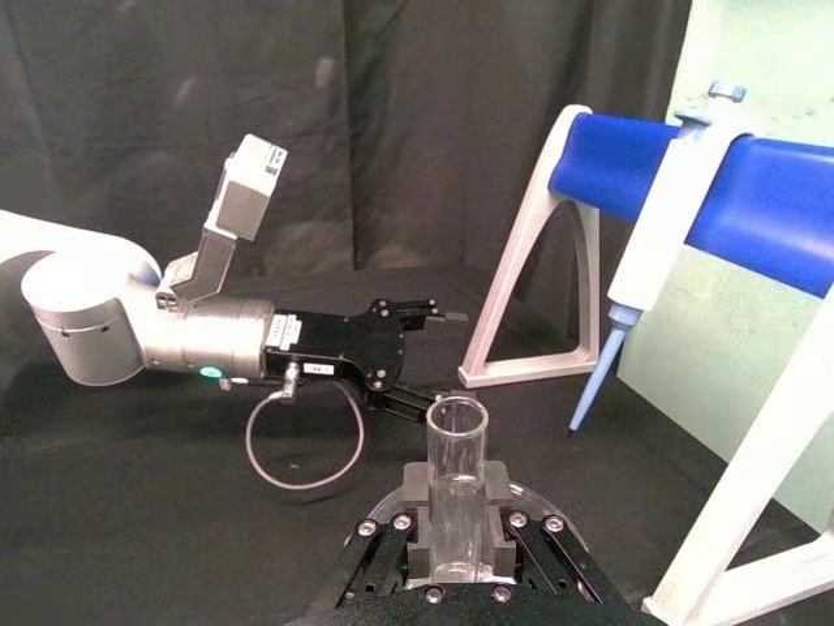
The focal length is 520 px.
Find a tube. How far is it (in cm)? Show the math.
Position in the image: (456, 417)
Edge pixels: (429, 489), (485, 489)
Span in pixels = 485 - 429 = 56 px
Physical span ~ 1.5 cm
Distance = focal length * physical span / span in pixels = 520 * 1.5 / 56 = 13.9 cm
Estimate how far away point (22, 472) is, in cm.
38.8
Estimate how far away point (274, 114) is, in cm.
68.2
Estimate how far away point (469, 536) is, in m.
0.140
